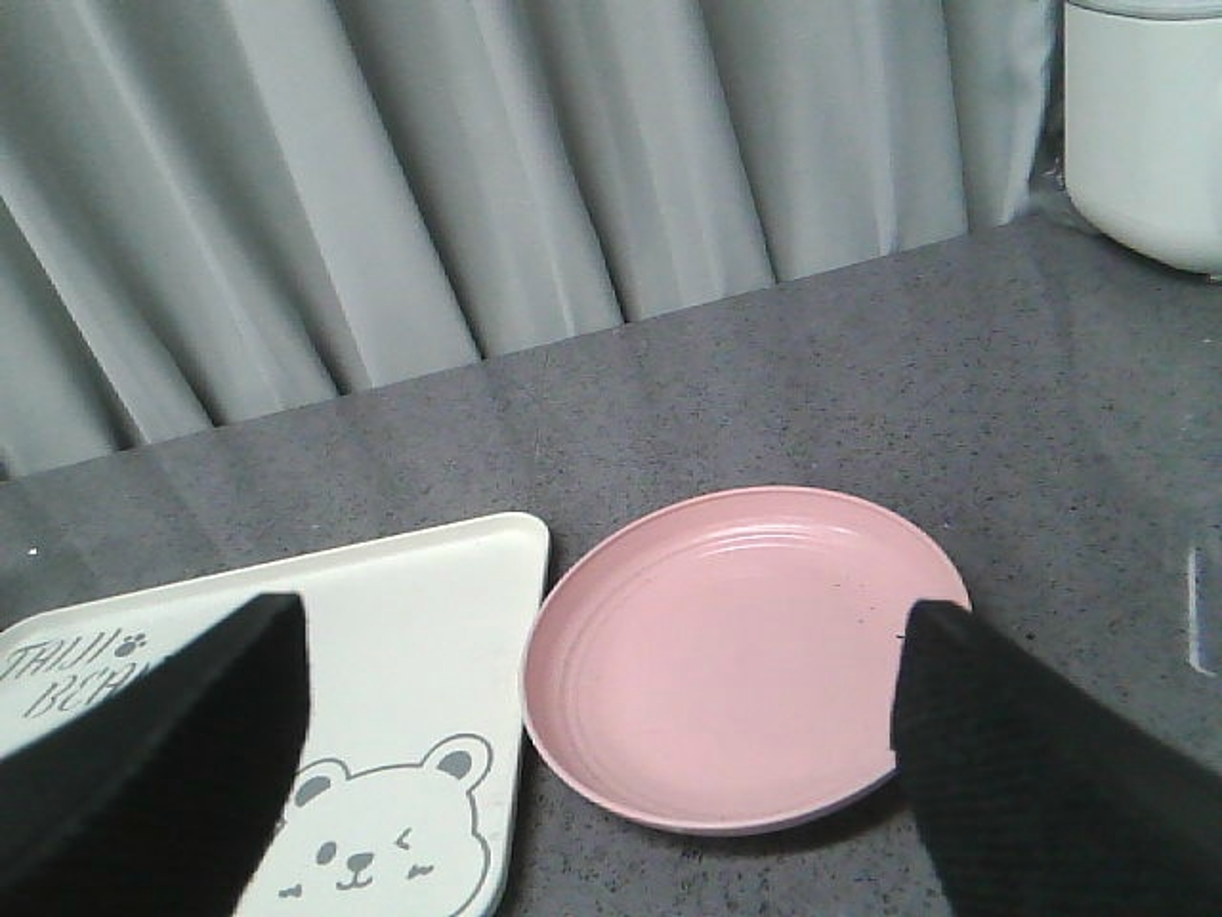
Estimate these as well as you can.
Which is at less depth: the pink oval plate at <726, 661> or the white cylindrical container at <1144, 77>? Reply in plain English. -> Closer: the pink oval plate
